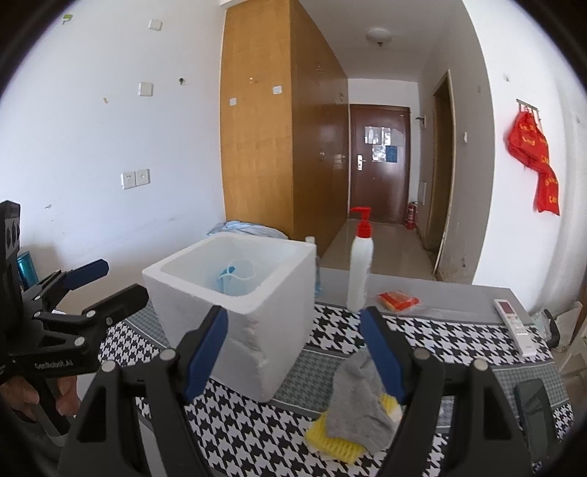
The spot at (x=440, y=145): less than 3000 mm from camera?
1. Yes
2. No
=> 1. Yes
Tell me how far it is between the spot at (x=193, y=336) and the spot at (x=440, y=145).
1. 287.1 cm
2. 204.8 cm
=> 1. 287.1 cm
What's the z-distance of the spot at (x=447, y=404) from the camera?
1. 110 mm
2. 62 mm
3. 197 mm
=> 3. 197 mm
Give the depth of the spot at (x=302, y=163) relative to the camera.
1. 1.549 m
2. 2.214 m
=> 1. 1.549 m
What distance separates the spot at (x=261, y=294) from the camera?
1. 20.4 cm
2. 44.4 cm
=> 1. 20.4 cm
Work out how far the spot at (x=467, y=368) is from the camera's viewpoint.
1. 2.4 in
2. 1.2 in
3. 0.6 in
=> 1. 2.4 in
